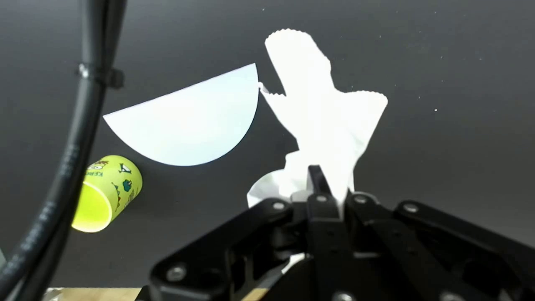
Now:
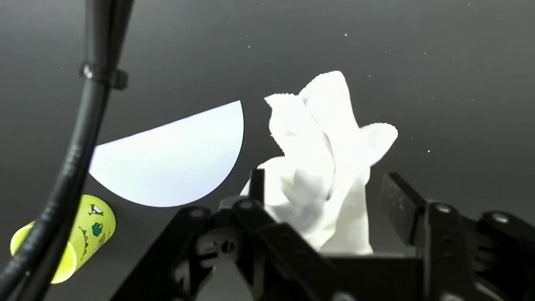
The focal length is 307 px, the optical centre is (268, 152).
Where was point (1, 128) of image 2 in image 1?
[34, 96]
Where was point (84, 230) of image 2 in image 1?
[116, 186]
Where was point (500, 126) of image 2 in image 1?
[504, 83]
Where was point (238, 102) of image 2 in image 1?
[253, 64]
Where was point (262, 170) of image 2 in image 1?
moved
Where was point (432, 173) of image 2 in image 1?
[436, 129]
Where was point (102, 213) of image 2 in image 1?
[130, 171]
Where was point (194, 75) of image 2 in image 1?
[208, 40]
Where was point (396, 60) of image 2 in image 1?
[402, 19]
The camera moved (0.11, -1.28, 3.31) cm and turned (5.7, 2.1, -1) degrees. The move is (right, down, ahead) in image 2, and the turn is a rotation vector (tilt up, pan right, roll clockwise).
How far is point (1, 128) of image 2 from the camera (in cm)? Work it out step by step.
In image 1: (34, 96)
Lens distortion: small
Corrected for the turn = (34, 96) rotated by (-5.7, -2.1, 1) degrees = (20, 122)
Disparity in x = 20 - 1 = 19 px
Pixels from centre = 20 - 268 = -248 px
Depth = (focal length * move right - pixels from centre * move ahead) / disparity = (307 * 0.11 - (-248) * 3.31) / 19 = (33.77 - (-820.88)) / 19 = 854.65 / 19 = 45.0 cm
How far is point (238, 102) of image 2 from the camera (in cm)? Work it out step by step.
In image 1: (253, 64)
Lens distortion: small
Corrected for the turn = (253, 64) rotated by (-5.7, -2.1, 1) degrees = (243, 96)
Disparity in y = 96 - 102 = -6 px, too small to triangulate
Estimated depth ~ 41.7 cm
